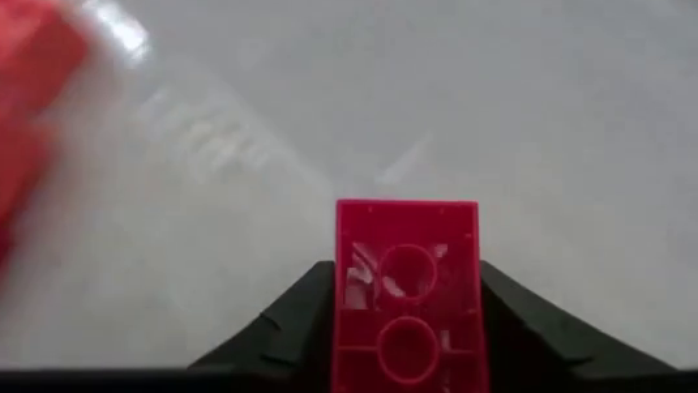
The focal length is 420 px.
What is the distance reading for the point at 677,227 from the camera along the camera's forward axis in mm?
114

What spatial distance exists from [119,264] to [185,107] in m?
0.053

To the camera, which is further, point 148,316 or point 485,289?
point 148,316

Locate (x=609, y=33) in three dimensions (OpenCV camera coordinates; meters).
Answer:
(0.083, -0.052, 0.136)

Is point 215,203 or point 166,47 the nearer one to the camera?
point 215,203

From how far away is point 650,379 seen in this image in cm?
4.2

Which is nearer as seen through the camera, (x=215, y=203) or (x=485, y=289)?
(x=485, y=289)

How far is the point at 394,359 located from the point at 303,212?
0.058 metres

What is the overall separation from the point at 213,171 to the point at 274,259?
0.113 feet

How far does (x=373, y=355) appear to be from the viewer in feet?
0.254

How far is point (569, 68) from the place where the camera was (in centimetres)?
13.3

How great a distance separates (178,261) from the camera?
120 mm

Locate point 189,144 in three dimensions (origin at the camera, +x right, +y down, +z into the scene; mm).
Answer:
(-50, -16, 135)

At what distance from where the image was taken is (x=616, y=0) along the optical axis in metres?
0.140

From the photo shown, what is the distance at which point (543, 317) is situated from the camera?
0.073m

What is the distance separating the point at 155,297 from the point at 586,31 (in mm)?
154

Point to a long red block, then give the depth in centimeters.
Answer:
[406, 314], 8.0 centimeters

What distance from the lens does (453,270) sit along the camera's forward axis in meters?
0.083
